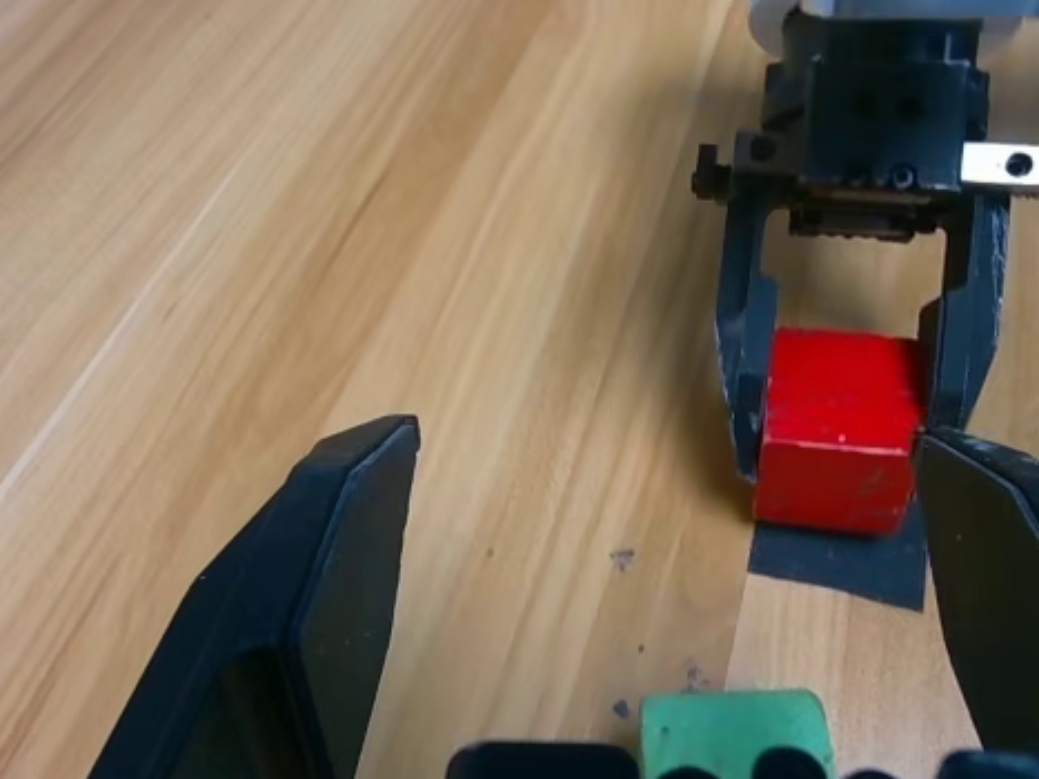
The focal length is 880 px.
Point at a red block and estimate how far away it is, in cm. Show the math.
Position in the image: (842, 395)
Edge pixels: (831, 530), (853, 334)
Apparent size = √((853 − 831)² + (530 − 334)²) = 197 px
True size ≈ 5.5 cm
Depth = focal length × true size ÷ apparent size = 880 × 5.5 ÷ 197 = 24.6 cm
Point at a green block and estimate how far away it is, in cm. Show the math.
Position in the image: (713, 731)
Edge pixels: (641, 746), (827, 739)
Apparent size = √((827 − 641)² + (746 − 739)²) = 186 px
True size ≈ 3.9 cm
Depth = focal length × true size ÷ apparent size = 880 × 3.9 ÷ 186 = 18.5 cm
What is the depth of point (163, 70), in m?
0.391
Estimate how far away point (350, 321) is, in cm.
30.5
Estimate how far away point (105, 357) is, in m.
0.299
